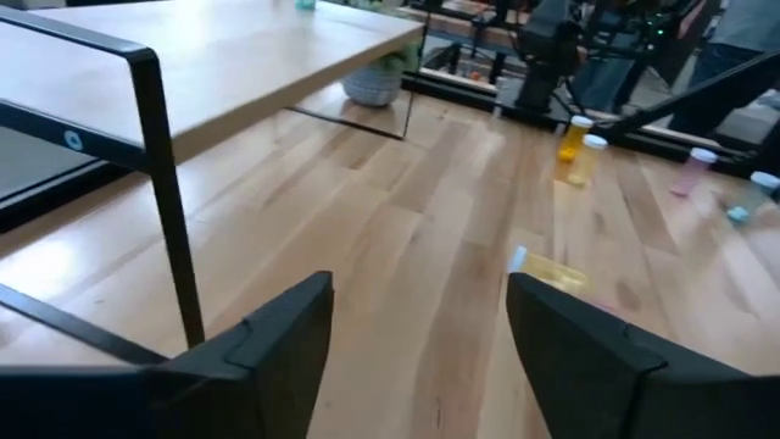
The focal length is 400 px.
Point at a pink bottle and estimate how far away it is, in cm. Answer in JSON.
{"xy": [702, 157], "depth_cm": 50.5}
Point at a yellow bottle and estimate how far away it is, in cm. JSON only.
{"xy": [580, 123], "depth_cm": 53.8}
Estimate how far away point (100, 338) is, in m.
0.238
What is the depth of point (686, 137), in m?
0.686
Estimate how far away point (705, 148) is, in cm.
66.0
